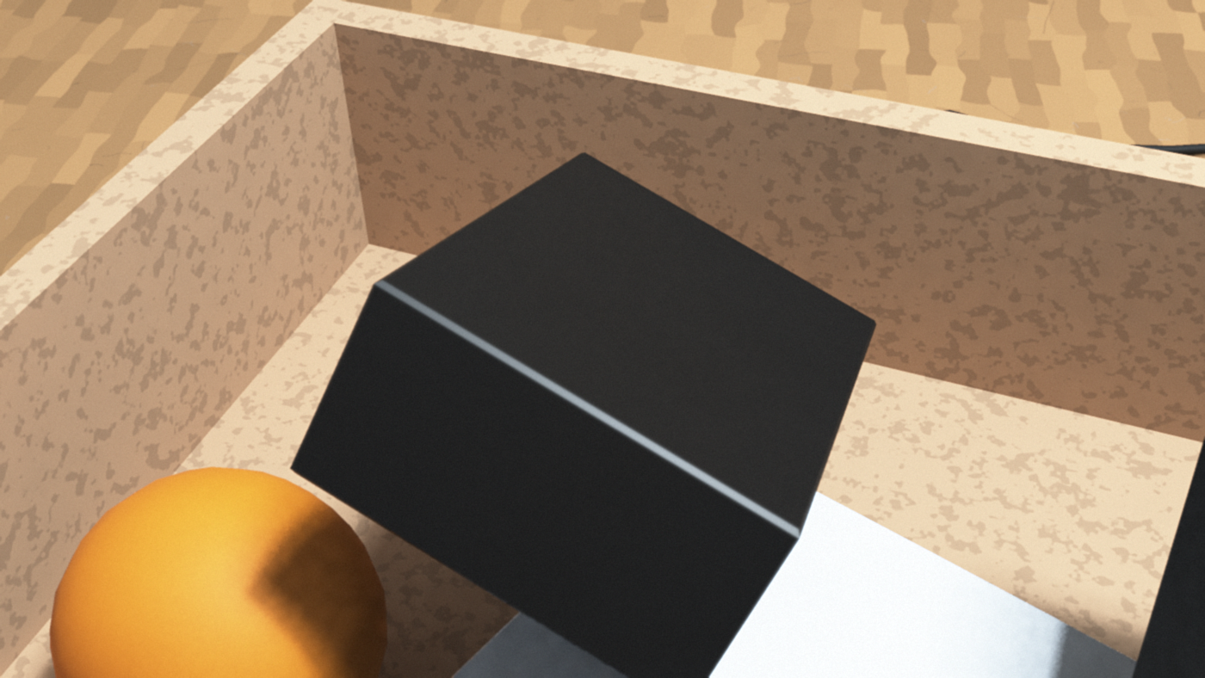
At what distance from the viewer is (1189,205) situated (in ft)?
1.036

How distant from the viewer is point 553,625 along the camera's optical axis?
0.220m

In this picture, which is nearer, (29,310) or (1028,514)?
(29,310)

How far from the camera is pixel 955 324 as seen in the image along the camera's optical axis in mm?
360

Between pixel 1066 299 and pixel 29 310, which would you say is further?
pixel 1066 299

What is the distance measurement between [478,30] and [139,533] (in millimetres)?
168

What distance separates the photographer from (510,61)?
14.21 inches

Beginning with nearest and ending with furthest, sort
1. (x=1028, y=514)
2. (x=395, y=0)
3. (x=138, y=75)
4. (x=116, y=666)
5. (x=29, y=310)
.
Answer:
(x=116, y=666) → (x=29, y=310) → (x=1028, y=514) → (x=138, y=75) → (x=395, y=0)

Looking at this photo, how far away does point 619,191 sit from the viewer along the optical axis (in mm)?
293

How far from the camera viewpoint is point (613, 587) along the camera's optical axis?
21.5cm

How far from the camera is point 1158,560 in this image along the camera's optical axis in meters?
0.326

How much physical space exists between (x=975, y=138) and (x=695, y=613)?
6.32 inches

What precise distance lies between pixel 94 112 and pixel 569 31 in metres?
0.167

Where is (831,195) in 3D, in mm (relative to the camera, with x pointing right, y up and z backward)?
(56, 35, -350)

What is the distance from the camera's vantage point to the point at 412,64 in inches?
14.70

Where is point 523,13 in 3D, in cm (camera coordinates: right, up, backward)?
(-2.9, 12.0, -53.1)

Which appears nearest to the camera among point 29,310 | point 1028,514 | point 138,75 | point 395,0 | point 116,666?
point 116,666

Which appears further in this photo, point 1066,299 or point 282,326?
point 282,326

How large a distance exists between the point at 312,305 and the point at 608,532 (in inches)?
8.14

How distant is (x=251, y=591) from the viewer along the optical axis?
252 mm

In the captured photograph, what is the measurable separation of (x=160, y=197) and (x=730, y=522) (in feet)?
0.573

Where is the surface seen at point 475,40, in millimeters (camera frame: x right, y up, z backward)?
(-32, 76, -366)

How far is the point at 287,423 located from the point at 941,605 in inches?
6.88
